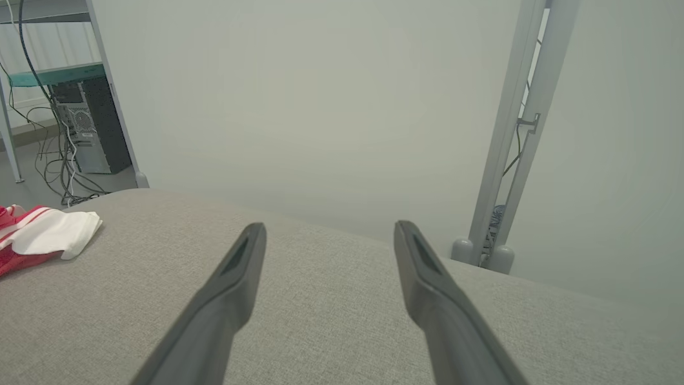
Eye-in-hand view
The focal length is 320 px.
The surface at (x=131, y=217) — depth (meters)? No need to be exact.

about 0.48 m

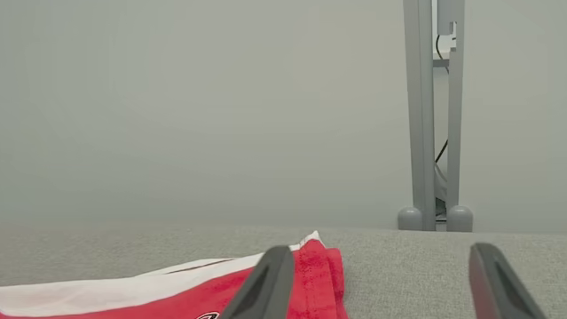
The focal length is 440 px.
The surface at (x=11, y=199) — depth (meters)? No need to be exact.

about 0.91 m

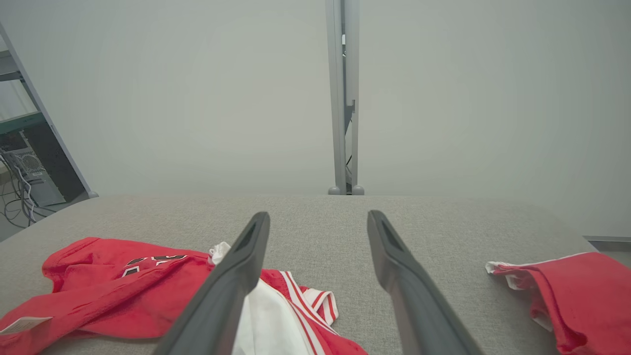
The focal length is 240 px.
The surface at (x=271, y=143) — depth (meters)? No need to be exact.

about 0.75 m

